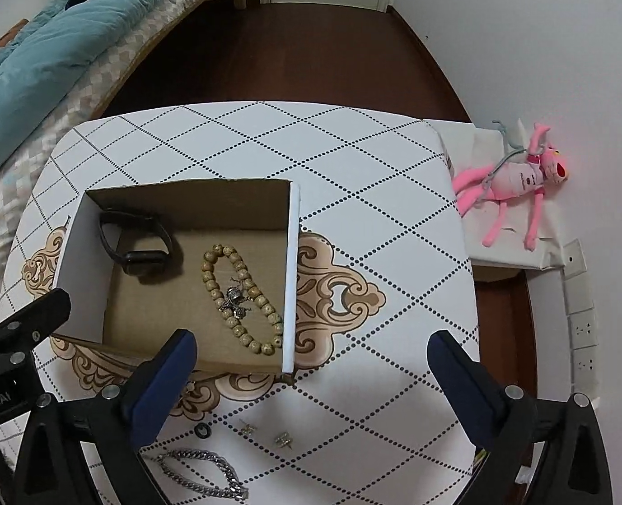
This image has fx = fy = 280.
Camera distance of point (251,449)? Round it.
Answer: 17 cm
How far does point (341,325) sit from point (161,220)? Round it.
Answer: 17 cm
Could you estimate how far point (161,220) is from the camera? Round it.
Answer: 21 cm
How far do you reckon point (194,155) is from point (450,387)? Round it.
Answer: 30 cm
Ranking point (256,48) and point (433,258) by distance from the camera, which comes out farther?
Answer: point (256,48)
